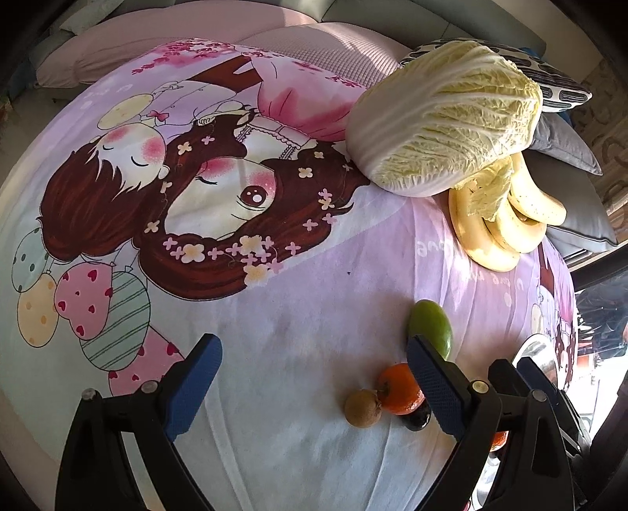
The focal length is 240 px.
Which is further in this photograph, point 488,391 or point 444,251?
point 444,251

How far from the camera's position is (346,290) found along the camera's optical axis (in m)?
0.171

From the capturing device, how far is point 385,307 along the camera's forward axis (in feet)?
0.572

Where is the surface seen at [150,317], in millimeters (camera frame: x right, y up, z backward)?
(-107, -31, -130)

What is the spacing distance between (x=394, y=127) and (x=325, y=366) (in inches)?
6.71

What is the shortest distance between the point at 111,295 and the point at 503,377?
0.269 meters

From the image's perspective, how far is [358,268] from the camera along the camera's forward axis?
0.178 m

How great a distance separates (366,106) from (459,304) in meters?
0.192

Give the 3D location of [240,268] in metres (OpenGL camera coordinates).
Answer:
(-0.049, 0.001, -0.157)

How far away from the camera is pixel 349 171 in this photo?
0.683ft

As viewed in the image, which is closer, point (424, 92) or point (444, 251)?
point (424, 92)

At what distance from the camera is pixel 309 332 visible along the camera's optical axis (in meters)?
0.156

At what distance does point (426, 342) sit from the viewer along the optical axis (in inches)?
3.92

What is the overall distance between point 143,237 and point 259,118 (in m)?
0.153

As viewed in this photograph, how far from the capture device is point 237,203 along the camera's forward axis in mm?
170

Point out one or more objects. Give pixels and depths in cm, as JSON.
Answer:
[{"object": "orange tangerine", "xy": [398, 388], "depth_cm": 13.5}, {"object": "napa cabbage", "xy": [444, 125], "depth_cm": 11.5}, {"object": "small brown fruit", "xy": [362, 408], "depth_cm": 13.2}, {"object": "green mango", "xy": [430, 326], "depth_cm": 15.5}]

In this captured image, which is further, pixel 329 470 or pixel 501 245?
pixel 501 245

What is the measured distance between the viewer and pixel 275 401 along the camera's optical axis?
0.447 feet
